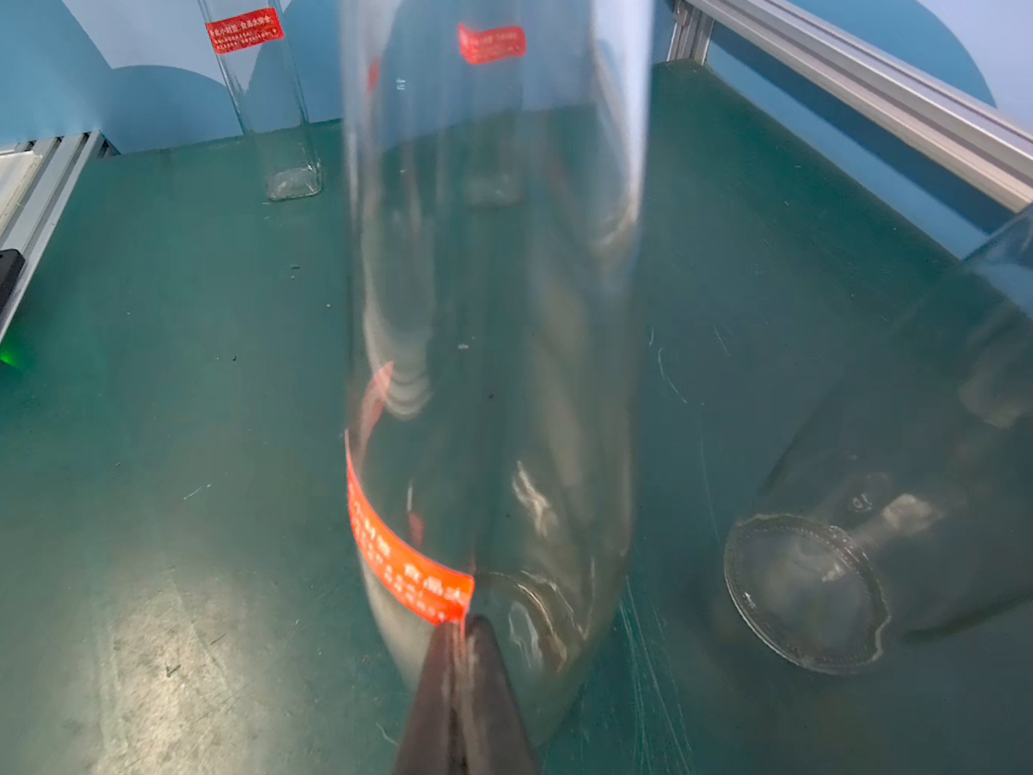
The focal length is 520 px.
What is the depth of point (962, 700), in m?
0.226
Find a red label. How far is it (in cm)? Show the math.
Pixel: (244, 32)
Edges: (211, 39), (279, 21)
Apparent size = √((279 - 211)² + (39 - 21)²) = 70 px
True size ≈ 5.4 cm
Distance from the camera = focal length · true size / apparent size = 520 · 5.4 / 70 = 40.1 cm
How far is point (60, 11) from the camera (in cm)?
52.8
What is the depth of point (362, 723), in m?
0.230
